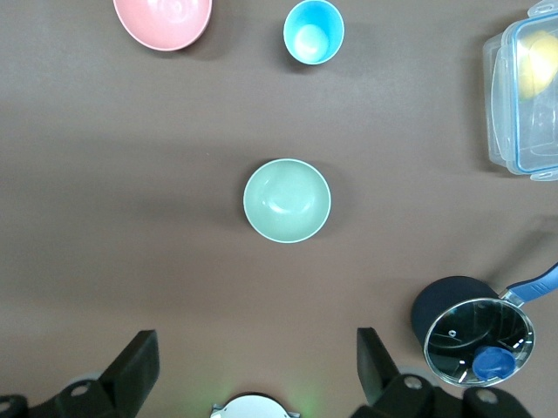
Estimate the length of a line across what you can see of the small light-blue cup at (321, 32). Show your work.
Actual size ≈ 8.5 cm
Edge pixels: (283, 32), (343, 32)
Size in the image = 343 - 283 = 60 px
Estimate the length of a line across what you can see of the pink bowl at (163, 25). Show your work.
Actual size ≈ 11.6 cm
Edge pixels: (124, 25), (206, 25)
Size in the image = 206 - 124 = 82 px
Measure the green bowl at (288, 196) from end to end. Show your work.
Actual size ≈ 14.2 cm
Edge pixels: (243, 200), (330, 200)
Size in the image = 330 - 243 = 87 px
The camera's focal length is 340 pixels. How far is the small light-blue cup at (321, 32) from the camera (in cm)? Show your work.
Depth = focal length × actual size / size in the image = 340 × 8.5 / 60 = 48.2 cm
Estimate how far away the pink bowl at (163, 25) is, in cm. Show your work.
Depth = focal length × actual size / size in the image = 340 × 11.6 / 82 = 48.1 cm
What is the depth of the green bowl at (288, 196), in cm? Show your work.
Depth = focal length × actual size / size in the image = 340 × 14.2 / 87 = 55.5 cm
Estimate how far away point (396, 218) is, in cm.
57.8
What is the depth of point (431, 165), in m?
0.549
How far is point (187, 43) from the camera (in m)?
0.478
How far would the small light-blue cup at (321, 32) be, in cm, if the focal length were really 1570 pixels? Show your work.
Depth = focal length × actual size / size in the image = 1570 × 8.5 / 60 = 222.4 cm
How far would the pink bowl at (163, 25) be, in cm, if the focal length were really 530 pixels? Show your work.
Depth = focal length × actual size / size in the image = 530 × 11.6 / 82 = 75.0 cm
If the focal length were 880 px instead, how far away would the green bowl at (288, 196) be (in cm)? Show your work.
Depth = focal length × actual size / size in the image = 880 × 14.2 / 87 = 143.6 cm
